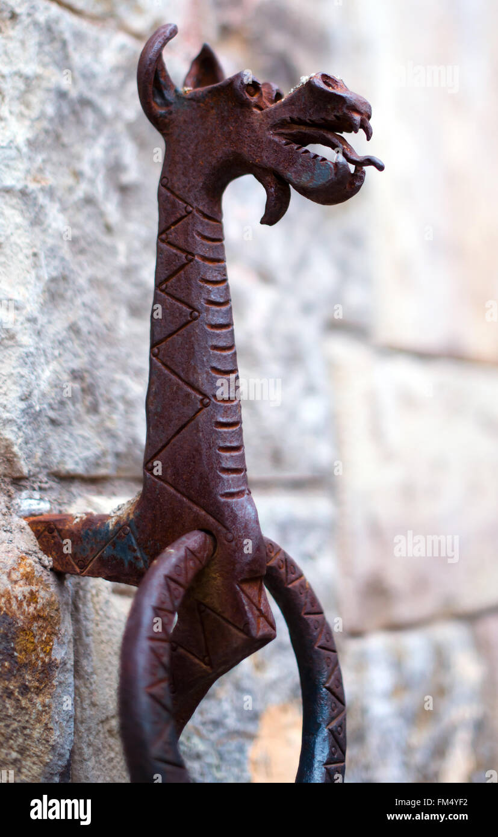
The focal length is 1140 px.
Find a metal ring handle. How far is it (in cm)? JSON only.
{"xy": [154, 662], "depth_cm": 34.1}
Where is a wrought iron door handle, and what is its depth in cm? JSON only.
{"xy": [210, 422], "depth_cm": 38.8}
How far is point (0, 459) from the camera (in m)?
0.429
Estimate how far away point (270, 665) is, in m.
0.549
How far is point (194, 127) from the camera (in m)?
0.396
